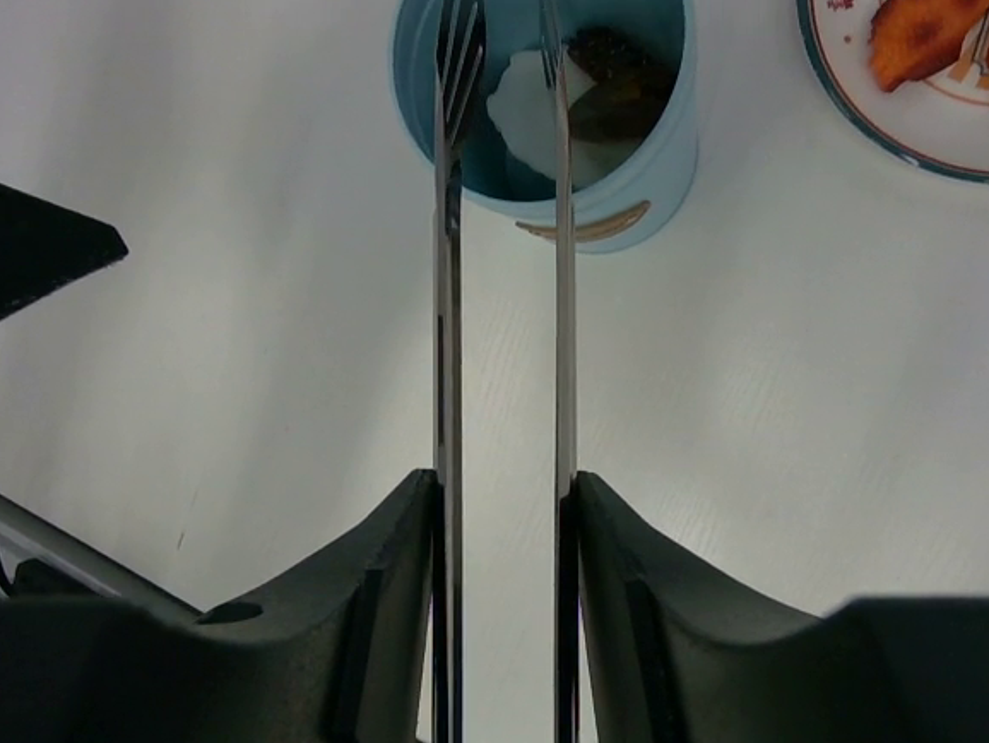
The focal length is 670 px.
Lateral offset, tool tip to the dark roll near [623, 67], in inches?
right by 2.1 in
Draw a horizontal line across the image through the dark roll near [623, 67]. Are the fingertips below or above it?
below
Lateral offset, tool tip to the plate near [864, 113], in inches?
right by 6.7 in
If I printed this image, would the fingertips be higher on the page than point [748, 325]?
no
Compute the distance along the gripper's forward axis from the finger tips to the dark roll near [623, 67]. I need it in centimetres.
~22.1 cm
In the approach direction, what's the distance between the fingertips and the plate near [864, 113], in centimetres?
~22.6 cm
